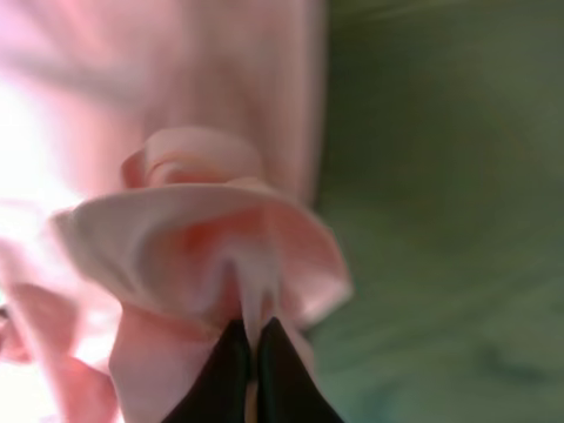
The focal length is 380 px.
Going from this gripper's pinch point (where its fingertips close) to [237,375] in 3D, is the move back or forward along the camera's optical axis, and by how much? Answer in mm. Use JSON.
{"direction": "back", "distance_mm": 29}

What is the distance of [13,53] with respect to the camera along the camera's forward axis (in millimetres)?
157

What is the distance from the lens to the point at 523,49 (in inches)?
8.53

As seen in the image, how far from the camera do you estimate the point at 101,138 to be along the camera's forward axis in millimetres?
168

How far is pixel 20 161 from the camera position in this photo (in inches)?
6.45

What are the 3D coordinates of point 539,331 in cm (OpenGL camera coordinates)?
(14.7, -6.9, -22.8)

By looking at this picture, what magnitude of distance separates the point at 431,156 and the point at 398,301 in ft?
0.26

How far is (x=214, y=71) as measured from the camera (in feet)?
0.58

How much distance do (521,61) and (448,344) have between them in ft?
0.53

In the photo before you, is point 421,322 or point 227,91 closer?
point 227,91

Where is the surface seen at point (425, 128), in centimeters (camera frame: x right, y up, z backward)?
(7.5, 4.3, -20.5)

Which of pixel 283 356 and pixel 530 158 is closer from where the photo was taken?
pixel 283 356

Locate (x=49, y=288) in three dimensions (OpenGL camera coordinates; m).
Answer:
(-0.107, -0.036, -0.168)

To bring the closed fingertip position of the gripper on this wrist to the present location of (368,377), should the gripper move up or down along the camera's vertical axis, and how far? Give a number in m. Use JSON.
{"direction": "down", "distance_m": 0.053}

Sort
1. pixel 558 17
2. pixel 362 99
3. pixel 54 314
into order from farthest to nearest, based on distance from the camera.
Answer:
pixel 558 17 → pixel 362 99 → pixel 54 314

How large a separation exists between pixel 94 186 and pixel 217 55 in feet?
0.27

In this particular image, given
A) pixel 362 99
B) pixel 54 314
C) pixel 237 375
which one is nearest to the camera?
pixel 237 375

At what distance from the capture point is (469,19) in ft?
0.68

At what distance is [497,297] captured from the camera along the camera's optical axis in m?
0.22

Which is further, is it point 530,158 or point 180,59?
point 530,158

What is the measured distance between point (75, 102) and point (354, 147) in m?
0.13

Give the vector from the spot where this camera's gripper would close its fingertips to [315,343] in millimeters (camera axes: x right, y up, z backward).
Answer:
(24, -33, -101)

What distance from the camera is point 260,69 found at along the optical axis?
0.18 metres

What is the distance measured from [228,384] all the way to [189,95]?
143 mm

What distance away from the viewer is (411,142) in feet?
0.67

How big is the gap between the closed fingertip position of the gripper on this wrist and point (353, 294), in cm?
11.3

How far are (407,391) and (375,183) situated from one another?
113 mm
